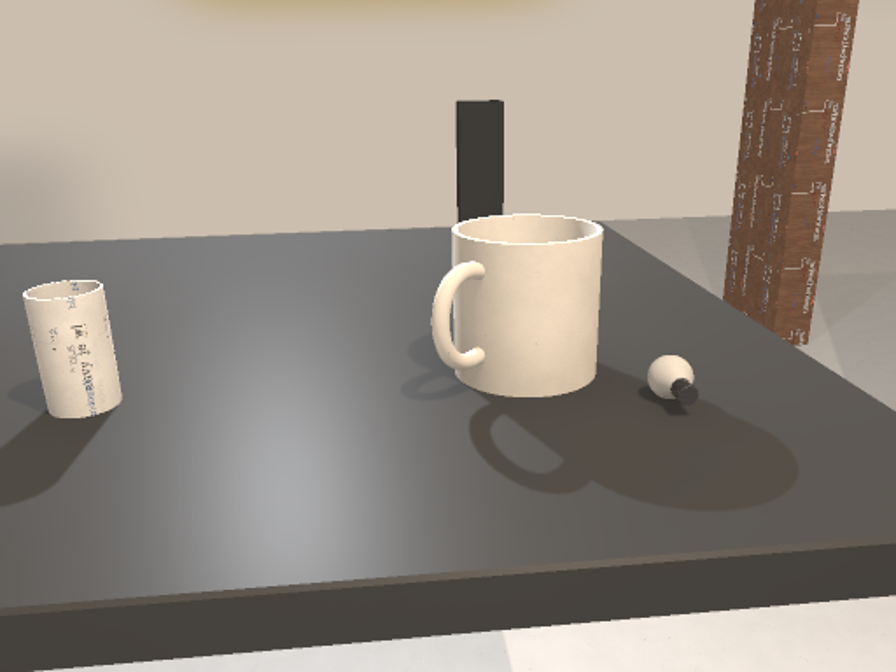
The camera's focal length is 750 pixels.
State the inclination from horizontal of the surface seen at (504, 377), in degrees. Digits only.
90
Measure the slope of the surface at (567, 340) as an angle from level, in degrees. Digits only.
90
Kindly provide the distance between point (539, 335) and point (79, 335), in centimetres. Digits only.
25.6
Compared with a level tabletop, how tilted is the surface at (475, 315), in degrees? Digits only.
90
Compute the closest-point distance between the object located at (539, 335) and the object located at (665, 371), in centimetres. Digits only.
3.5
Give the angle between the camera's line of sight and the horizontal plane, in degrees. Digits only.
20
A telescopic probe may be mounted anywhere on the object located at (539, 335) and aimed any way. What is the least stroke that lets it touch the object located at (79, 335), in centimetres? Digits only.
18.7
